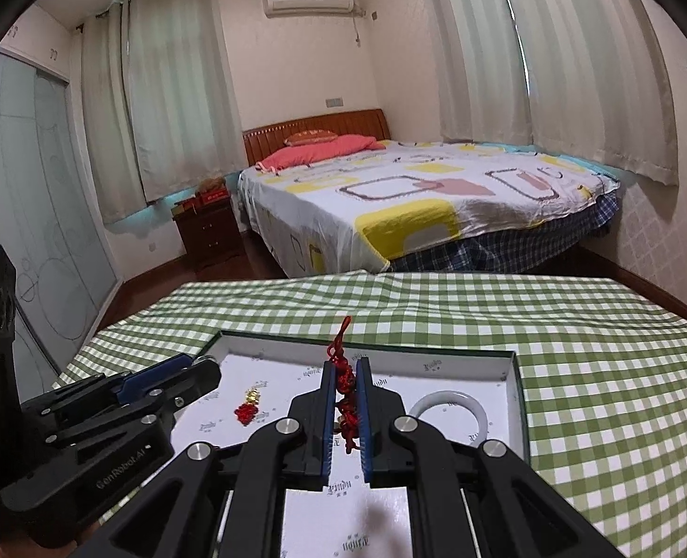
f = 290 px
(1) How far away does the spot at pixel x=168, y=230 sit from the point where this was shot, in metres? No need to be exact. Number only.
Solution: 2.1
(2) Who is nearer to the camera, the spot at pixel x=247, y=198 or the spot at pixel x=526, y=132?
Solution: spot at pixel x=526, y=132
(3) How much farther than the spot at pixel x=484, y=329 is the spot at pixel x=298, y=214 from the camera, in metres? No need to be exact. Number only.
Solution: 0.5
